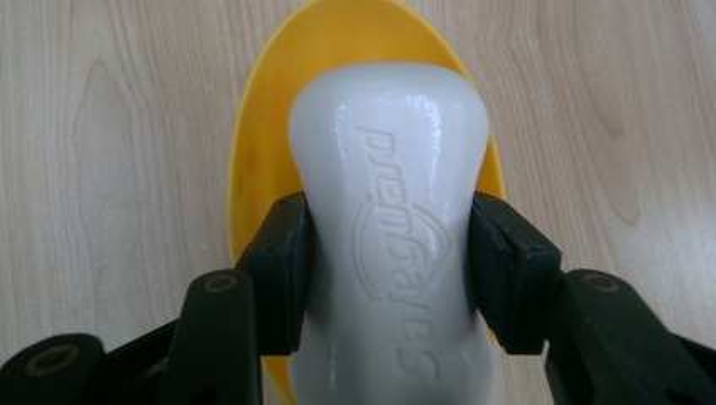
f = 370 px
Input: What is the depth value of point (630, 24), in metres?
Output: 0.18 m or so.
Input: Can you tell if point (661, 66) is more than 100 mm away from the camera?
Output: yes
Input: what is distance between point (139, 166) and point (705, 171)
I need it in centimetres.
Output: Around 26 cm.
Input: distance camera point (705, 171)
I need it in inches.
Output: The depth is 7 in.
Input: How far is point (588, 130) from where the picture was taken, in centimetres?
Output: Roughly 17 cm.
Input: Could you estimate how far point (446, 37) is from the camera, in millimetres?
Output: It's about 167 mm away.
